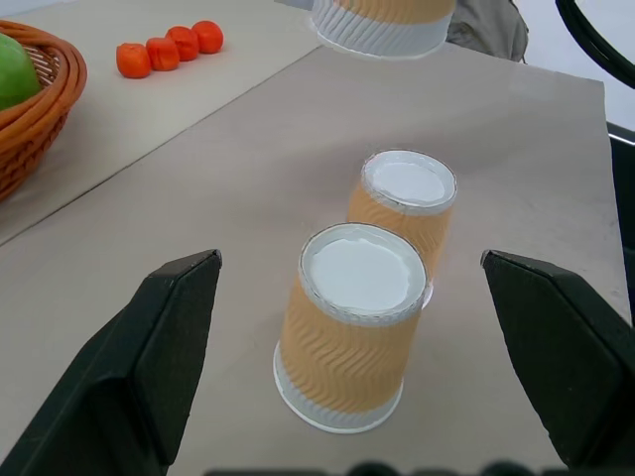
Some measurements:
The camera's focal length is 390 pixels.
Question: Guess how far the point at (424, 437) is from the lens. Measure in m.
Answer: 0.197 meters

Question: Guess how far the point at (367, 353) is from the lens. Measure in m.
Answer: 0.163 meters

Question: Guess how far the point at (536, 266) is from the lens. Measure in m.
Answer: 0.084 meters

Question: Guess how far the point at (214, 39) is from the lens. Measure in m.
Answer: 0.510 meters

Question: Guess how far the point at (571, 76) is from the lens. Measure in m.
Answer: 0.562 meters

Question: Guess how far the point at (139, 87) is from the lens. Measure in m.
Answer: 0.435 meters

